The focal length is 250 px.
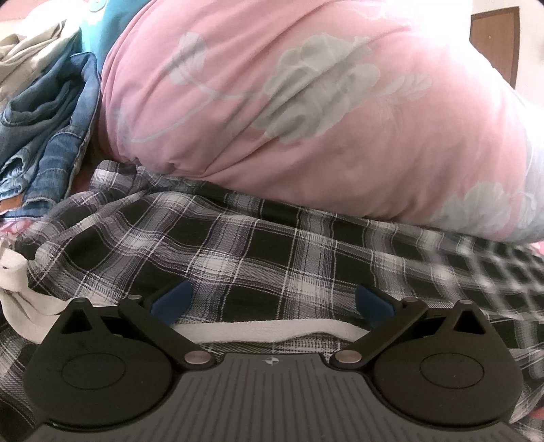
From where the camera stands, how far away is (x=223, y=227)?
185mm

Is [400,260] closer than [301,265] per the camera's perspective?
No

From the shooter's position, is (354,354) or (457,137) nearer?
(354,354)

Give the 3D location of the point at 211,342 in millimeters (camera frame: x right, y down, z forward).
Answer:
(-28, 55, 106)

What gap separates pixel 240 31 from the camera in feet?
0.505

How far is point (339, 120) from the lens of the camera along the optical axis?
0.562 ft

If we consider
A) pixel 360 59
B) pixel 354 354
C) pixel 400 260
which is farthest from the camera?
pixel 400 260

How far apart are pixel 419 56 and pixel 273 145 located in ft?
0.512

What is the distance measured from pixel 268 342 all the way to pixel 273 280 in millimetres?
44

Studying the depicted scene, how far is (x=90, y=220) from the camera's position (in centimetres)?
15.5

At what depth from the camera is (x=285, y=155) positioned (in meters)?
0.191

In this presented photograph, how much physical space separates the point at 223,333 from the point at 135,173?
188mm

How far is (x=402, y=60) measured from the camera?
156 mm

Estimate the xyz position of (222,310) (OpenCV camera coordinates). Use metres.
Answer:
(-0.026, 0.045, 0.125)

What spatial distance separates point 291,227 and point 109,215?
0.145m

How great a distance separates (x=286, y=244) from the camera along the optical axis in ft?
0.586

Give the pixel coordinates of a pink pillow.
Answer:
(306, 112)

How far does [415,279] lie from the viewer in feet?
0.561
